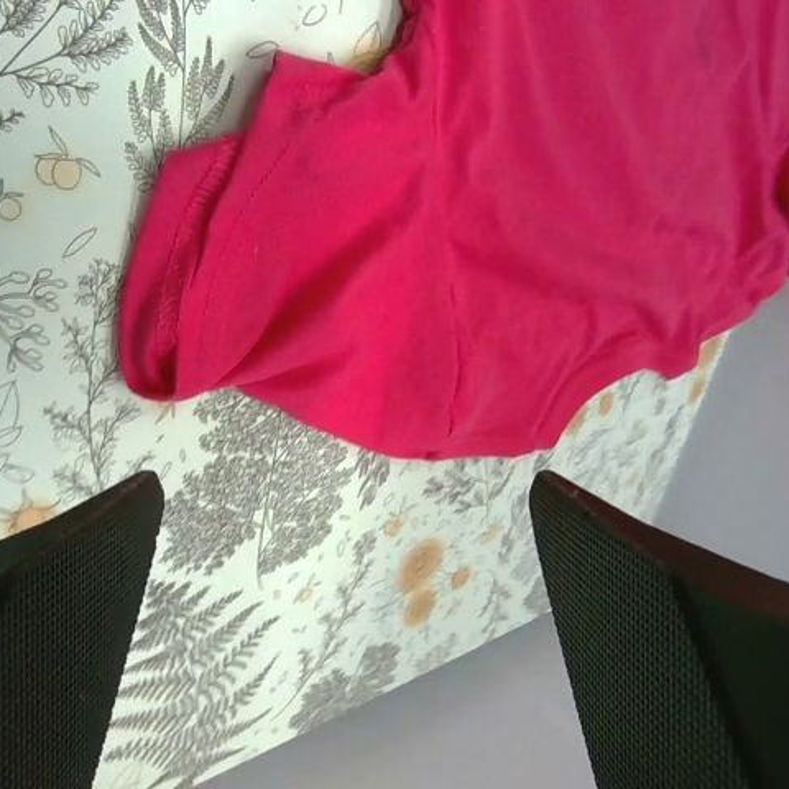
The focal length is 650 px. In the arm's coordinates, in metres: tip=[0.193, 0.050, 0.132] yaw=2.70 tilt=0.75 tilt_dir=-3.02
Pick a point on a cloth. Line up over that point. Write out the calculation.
Cloth: at (436, 247)
Spot straight below the gripper: (145, 332)
Offset right in the image ~ 0.140 m
Offset up in the image ~ 0.009 m
Image right, in the arm's axes = (cos(yaw), sin(yaw)) = (cos(2.70), sin(2.70)) = (-0.904, 0.427)
Image up, in the arm's axes = (-sin(yaw), cos(yaw)) = (-0.427, -0.904)
Move = offset right * image right + offset up * image up = 0.140 * (-0.904, 0.427) + 0.009 * (-0.427, -0.904) = (-0.130, 0.052) m
Target = tip + move = (0.193, 0.050) + (-0.130, 0.052) = (0.063, 0.102) m
Length of the move = sqrt((-0.130)**2 + 0.052**2) = 0.140 m
Lined up to begin with (within 0.02 m)? 0.140 >= 0.02, so no
